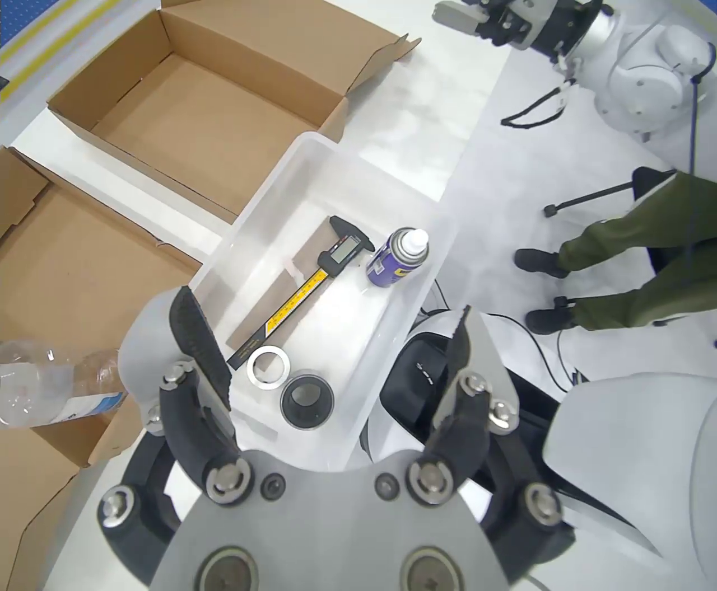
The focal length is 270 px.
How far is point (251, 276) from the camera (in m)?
0.342
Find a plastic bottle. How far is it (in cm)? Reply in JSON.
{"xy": [51, 385], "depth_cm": 18.4}
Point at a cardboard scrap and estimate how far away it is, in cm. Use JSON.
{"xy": [306, 255], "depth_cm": 35.6}
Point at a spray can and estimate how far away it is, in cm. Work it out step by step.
Location: (395, 261)
Endpoints: (385, 243), (412, 271)
Apparent size = sqrt((412 - 385)^2 + (271 - 243)^2) = 39 px
Actual size: about 4.0 cm
Distance from the camera = focal length * actual size / apparent size = 270 * 4.0 / 39 = 27.7 cm
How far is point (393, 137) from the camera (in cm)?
41.6
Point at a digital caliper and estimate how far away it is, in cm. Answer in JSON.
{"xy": [312, 285], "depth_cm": 33.9}
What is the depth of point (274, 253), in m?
0.353
